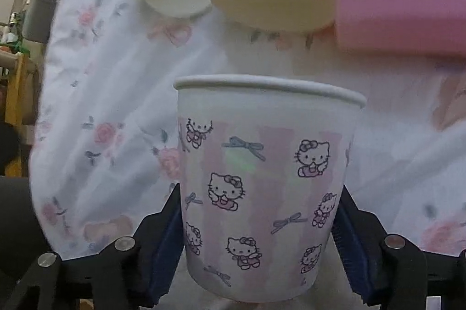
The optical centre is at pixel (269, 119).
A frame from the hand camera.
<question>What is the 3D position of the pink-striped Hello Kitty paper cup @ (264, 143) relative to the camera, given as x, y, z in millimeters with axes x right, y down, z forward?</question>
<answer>(1, 7, 75)</answer>
